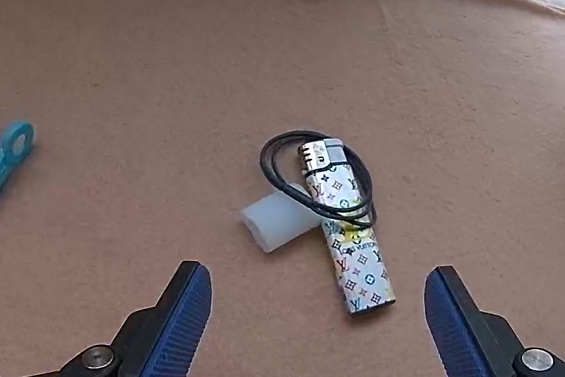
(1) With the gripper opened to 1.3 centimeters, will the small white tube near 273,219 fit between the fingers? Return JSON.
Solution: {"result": false}
